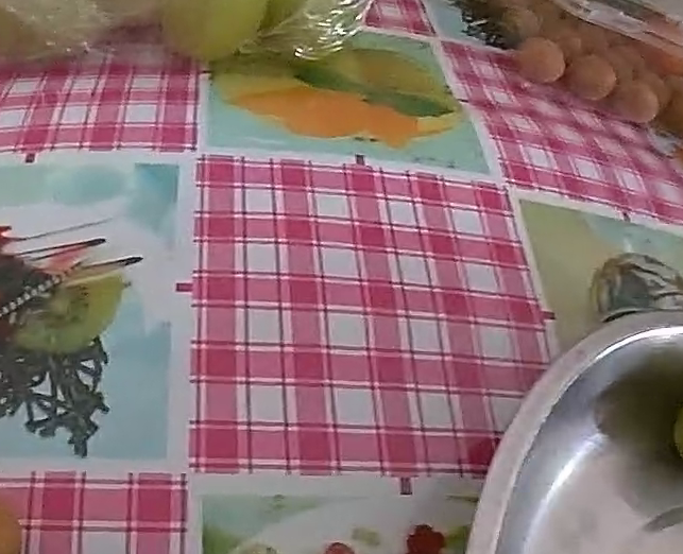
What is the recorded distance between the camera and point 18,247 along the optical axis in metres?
0.200

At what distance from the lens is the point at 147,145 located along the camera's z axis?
23.8 cm

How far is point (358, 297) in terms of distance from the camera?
215 mm

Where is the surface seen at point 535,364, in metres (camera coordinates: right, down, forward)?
(0.067, 0.027, 0.217)

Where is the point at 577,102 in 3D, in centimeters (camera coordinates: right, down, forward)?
(13.1, -10.4, 34.2)

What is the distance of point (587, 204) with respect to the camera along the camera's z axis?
276 mm

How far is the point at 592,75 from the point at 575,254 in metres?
0.137

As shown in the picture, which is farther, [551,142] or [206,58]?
[551,142]

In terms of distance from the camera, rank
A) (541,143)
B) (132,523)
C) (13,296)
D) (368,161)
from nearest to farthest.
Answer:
(132,523) → (13,296) → (368,161) → (541,143)

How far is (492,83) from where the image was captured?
0.329 metres

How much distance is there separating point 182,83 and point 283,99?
42mm

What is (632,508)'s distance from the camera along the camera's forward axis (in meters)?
0.192

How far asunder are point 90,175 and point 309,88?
0.105 metres

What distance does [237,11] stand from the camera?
24.9 cm

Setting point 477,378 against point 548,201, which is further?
point 548,201

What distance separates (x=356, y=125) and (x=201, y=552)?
0.181 m

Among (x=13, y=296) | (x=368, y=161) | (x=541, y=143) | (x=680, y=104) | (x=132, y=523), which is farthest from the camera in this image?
(x=680, y=104)

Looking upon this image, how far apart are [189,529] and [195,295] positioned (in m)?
0.075

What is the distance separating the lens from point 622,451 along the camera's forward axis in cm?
20.3

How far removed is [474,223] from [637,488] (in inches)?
4.46

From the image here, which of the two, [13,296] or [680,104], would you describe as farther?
[680,104]

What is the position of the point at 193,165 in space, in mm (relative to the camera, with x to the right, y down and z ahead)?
(-52, -43, 236)

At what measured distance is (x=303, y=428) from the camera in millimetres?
183
